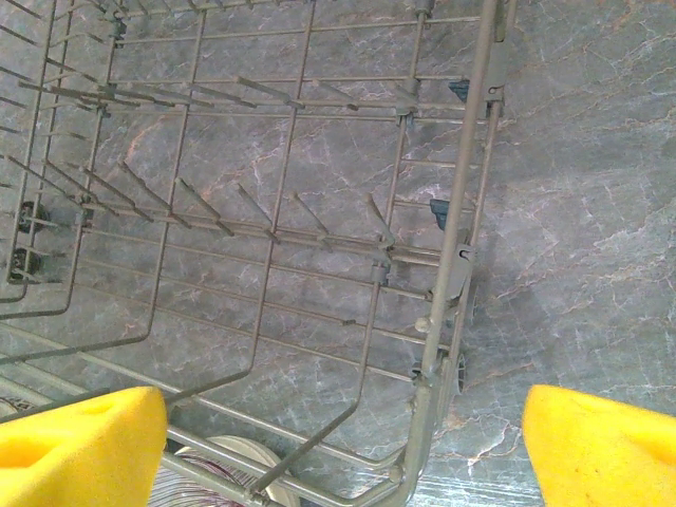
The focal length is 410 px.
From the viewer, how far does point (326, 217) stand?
1.105 ft

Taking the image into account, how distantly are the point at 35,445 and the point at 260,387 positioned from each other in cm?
28.9

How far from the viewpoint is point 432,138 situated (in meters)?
0.309

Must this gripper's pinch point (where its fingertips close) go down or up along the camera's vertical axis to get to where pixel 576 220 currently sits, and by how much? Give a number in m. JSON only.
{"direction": "up", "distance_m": 0.055}

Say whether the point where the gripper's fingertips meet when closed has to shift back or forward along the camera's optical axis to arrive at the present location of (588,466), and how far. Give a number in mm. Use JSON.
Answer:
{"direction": "back", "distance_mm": 23}

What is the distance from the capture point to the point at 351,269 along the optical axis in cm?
32.5

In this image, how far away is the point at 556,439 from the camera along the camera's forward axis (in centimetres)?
8.0

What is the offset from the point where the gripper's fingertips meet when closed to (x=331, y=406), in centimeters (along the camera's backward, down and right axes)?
(-22.9, 8.7, -0.9)

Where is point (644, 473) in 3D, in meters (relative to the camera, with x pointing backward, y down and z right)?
(-0.059, 0.032, 0.044)

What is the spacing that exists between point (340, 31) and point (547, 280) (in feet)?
0.844

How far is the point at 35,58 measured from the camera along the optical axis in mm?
504

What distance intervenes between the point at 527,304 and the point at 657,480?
233 millimetres

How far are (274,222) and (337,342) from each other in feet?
0.375

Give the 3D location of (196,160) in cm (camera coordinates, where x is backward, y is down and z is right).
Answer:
(-39.3, -8.6, -13.9)

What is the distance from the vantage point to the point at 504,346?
0.915 feet

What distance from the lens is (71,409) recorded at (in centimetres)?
7.8

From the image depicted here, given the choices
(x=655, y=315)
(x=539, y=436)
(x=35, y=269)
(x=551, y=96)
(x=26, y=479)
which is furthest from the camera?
(x=35, y=269)

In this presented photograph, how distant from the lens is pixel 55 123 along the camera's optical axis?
480 millimetres

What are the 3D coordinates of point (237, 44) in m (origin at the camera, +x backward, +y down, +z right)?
(-0.386, -0.193, -0.099)

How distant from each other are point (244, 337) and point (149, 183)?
0.189m

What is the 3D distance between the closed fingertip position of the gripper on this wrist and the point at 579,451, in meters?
0.047

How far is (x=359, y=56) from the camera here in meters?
0.337

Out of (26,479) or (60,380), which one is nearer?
(26,479)

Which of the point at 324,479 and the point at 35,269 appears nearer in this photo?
the point at 324,479

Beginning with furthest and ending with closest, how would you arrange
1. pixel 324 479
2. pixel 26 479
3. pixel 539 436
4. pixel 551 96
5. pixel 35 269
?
pixel 35 269
pixel 324 479
pixel 551 96
pixel 539 436
pixel 26 479

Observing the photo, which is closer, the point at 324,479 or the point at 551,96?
the point at 551,96

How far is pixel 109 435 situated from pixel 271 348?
279mm
